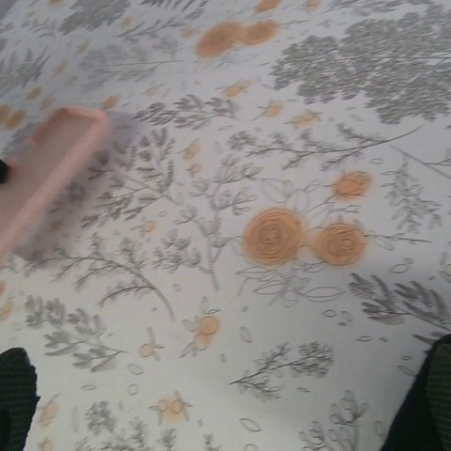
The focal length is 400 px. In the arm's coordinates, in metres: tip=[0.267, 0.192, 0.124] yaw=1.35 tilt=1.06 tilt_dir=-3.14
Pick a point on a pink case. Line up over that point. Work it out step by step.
Pink case: pixel (7, 207)
Going straight down, the gripper lands at: (331, 429)
Offset right in the image ≈ -0.216 m
Offset up in the image ≈ 0.155 m
Image right, in the arm's axes = (cos(yaw), sin(yaw)) = (cos(1.35), sin(1.35)) = (0.219, 0.976)
Image up, in the arm's axes = (-sin(yaw), cos(yaw)) = (-0.976, 0.219)
Move = offset right × image right + offset up × image up = -0.216 × (0.219, 0.976) + 0.155 × (-0.976, 0.219) = (-0.199, -0.177) m
Goal = tip + move = (0.267, 0.192) + (-0.199, -0.177) = (0.068, 0.015) m
Length of the move = √((-0.199)² + (-0.177)²) = 0.266 m
Lined up already (within 0.02 m)? 0.266 ≥ 0.02, so no
